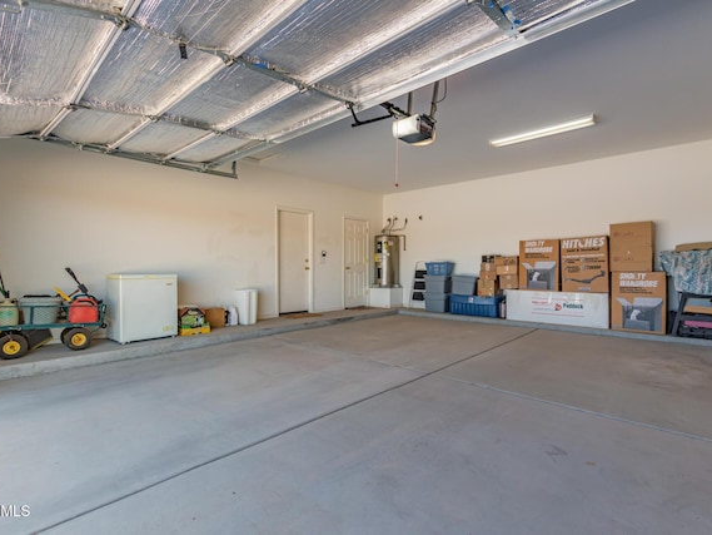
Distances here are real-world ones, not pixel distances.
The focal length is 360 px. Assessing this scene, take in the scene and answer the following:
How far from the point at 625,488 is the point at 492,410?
1.00 meters

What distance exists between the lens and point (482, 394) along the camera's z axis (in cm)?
319

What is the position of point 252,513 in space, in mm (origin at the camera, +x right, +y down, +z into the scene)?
(-476, 1119, 1636)

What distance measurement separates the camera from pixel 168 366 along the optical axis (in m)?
3.94

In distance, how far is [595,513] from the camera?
1708mm

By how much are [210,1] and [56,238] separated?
404 centimetres

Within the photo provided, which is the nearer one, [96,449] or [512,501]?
[512,501]

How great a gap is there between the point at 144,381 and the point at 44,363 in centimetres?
124

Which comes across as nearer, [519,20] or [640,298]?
[519,20]

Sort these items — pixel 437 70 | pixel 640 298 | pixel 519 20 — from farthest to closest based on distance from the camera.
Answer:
1. pixel 640 298
2. pixel 437 70
3. pixel 519 20

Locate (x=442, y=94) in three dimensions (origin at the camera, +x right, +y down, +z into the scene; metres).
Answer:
(0.88, -1.77, 3.76)

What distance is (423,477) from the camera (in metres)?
1.95

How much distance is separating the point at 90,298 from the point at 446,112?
4.70 metres

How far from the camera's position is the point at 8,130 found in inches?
130

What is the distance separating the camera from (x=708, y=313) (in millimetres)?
5159

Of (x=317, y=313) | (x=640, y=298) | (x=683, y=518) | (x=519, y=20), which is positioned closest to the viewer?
(x=683, y=518)

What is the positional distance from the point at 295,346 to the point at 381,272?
4.24m

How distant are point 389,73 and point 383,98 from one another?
27 cm

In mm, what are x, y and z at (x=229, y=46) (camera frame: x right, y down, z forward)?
(-823, -1430, 2324)

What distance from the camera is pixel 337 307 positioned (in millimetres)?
8098

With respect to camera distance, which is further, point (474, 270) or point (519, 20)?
point (474, 270)

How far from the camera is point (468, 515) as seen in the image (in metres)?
1.67

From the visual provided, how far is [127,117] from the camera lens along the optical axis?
132 inches
